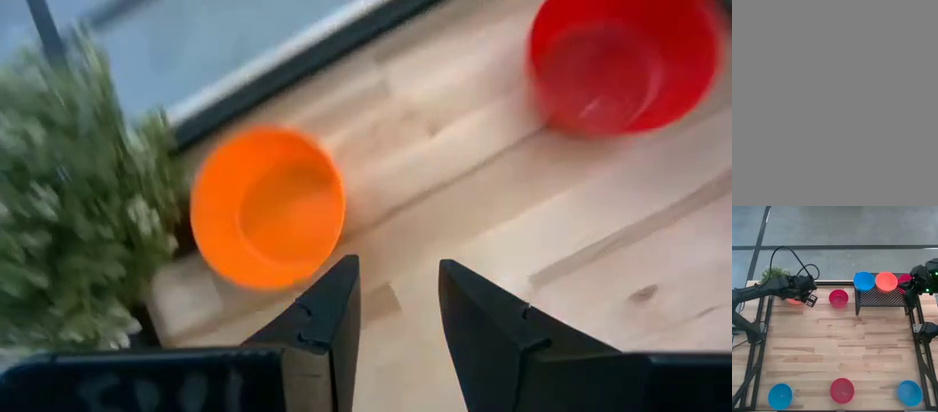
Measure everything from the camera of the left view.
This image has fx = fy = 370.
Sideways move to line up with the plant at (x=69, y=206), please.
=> left by 16.0 centimetres
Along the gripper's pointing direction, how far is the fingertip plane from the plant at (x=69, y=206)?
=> 7.5 centimetres
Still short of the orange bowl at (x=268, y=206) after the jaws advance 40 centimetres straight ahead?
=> no
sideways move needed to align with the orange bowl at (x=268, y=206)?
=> left by 10.1 centimetres
